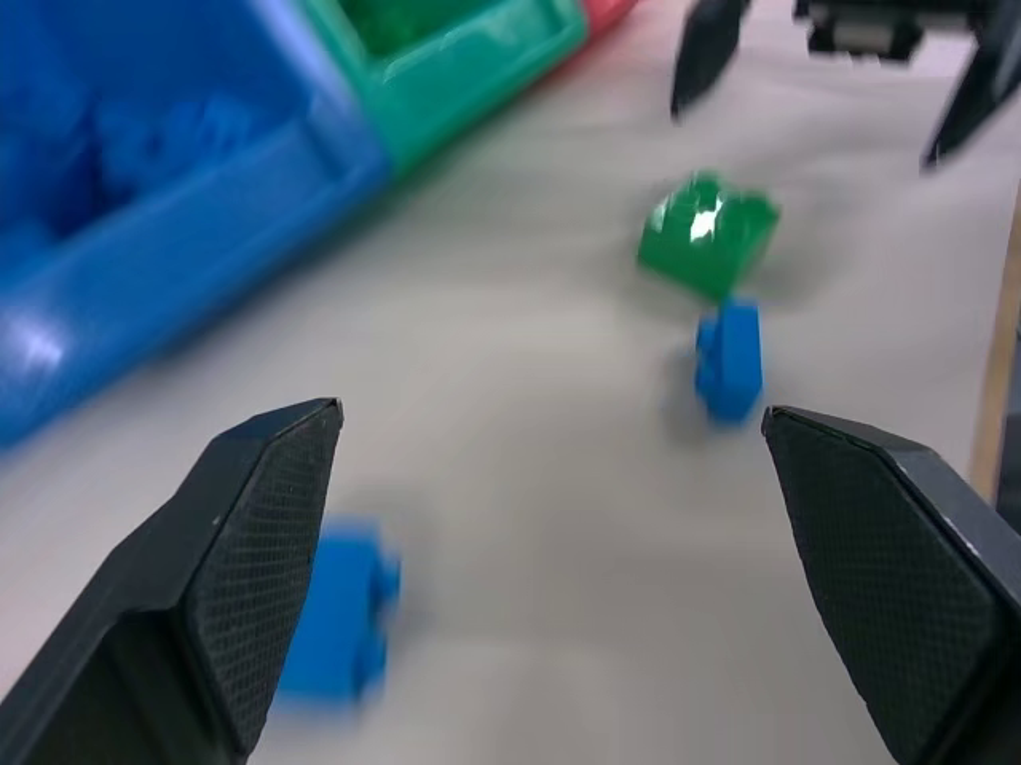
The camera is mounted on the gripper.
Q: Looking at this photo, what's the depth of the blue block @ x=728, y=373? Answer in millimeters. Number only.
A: 160
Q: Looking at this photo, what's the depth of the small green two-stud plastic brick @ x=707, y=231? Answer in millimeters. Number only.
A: 192
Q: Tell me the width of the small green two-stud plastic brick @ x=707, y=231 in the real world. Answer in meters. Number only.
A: 0.034
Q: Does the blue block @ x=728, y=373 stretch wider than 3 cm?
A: no
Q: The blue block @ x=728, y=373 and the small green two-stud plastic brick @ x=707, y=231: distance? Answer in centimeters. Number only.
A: 5.4
